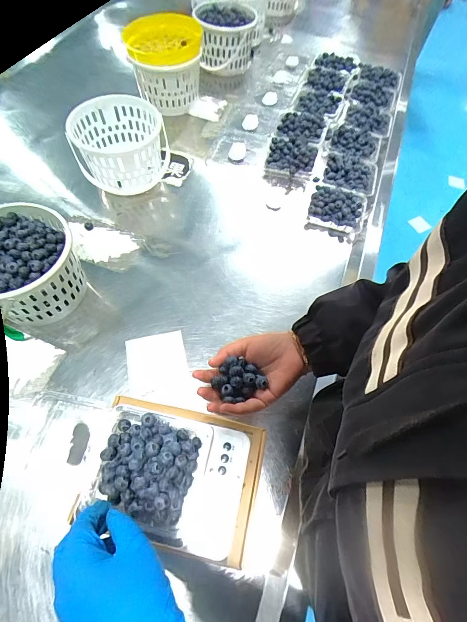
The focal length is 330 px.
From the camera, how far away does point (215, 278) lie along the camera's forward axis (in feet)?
2.013

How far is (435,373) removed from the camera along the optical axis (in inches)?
5.84

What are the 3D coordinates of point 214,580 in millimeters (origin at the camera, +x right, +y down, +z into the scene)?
(-24, 344, 415)

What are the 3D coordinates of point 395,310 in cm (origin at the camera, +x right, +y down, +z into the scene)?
(11.8, 0.0, 23.7)

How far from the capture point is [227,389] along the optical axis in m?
0.392

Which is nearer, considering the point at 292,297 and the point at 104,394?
the point at 104,394

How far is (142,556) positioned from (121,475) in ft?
0.397

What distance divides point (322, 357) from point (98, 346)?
1.220 feet

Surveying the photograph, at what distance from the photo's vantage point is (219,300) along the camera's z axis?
1.937 feet

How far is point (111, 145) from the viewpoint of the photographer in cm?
79.7

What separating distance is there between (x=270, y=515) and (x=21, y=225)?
1.961 ft

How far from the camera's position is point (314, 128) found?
0.791 metres

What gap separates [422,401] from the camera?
0.479 ft

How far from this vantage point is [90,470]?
18.50 inches

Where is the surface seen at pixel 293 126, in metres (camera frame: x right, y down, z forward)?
(0.145, -0.449, 0.790)

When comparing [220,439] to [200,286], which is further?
[200,286]

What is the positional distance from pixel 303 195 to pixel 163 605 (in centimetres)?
76.6

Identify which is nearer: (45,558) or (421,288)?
(421,288)

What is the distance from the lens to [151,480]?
1.187ft

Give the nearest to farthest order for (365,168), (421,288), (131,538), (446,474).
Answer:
1. (446,474)
2. (421,288)
3. (131,538)
4. (365,168)

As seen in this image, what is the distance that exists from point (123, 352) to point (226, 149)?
1.898ft

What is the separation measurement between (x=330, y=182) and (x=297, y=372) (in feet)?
1.627

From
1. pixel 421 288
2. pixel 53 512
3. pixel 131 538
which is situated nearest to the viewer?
pixel 421 288
